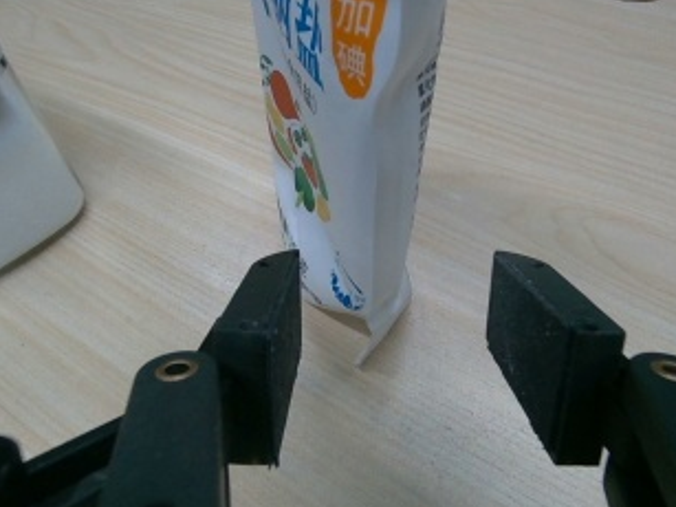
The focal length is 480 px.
From where the camera stands, is the spot at pixel (80, 192) or the spot at pixel (263, 360) closer? When the spot at pixel (80, 192) and the spot at pixel (263, 360) are compared by distance to the camera, the closer is the spot at pixel (263, 360).
camera to the spot at pixel (454, 126) longer than camera to the spot at pixel (111, 316)? Return a boolean. true
Which sits closer to the camera, the spot at pixel (410, 325) or the spot at pixel (571, 397), in this frame? Of the spot at pixel (410, 325) and the spot at pixel (571, 397), the shallower in depth is the spot at pixel (571, 397).
What's the 3D distance the spot at pixel (571, 397) to the spot at pixel (80, 192) in centimeters? Round it. The distance of the spot at pixel (571, 397) from the spot at pixel (80, 192) is about 20 cm.
I want to know how far the spot at pixel (139, 109) is from the camera. (Unit: centimeters) Round it. Seen from the camera, the spot at pixel (139, 109) lies at a depth of 26 cm.
what's the real distance the spot at pixel (410, 325) to the spot at pixel (454, 126)
(Unit: centimeters) Round it. The spot at pixel (410, 325) and the spot at pixel (454, 126) sit about 12 cm from each other.
